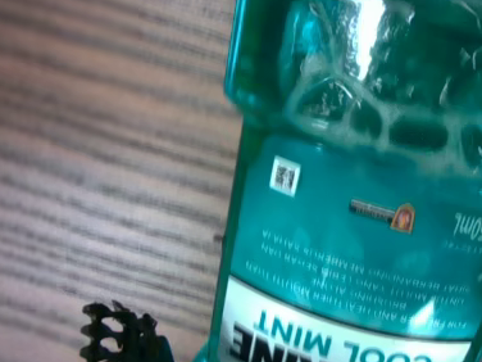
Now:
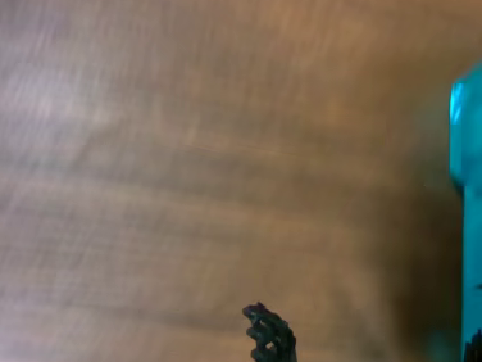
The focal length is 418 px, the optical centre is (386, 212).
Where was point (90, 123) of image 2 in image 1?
out of view
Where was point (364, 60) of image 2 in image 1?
out of view
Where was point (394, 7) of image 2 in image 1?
out of view
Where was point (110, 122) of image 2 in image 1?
out of view
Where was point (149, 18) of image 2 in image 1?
out of view
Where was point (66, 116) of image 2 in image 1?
out of view
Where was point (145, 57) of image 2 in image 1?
out of view
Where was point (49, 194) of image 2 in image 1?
out of view
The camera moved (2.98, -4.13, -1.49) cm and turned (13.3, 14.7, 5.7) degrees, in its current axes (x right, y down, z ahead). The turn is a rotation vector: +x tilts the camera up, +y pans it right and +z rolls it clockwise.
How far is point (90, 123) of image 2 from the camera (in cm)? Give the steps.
Same point in image 1: out of view, so can't triangulate
Estimated depth ~ 11.2 cm
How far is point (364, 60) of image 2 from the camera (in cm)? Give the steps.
Same point in image 1: out of view, so can't triangulate
Estimated depth ~ 13.2 cm
